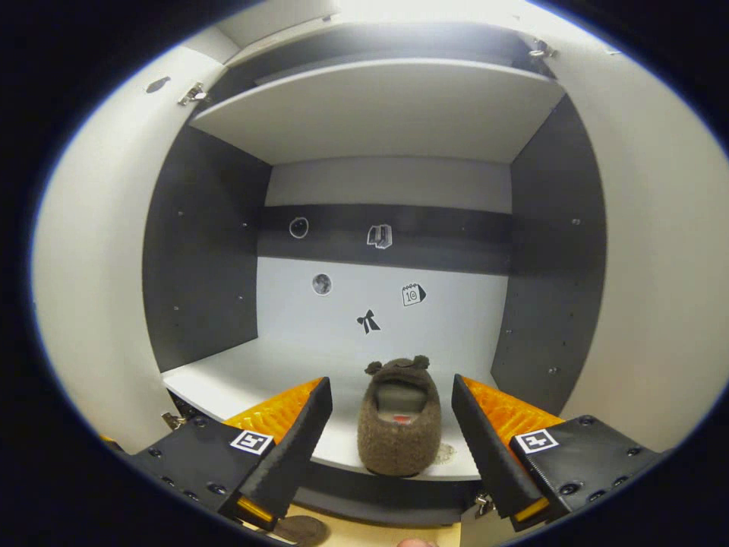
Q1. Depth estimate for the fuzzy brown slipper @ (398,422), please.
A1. 0.15 meters.

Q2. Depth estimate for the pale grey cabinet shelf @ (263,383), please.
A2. 0.31 meters.

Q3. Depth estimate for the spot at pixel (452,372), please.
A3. 0.38 meters.

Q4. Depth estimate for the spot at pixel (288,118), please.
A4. 0.27 meters.

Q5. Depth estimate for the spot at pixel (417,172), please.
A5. 0.39 meters.

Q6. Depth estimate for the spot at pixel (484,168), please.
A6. 0.35 meters.

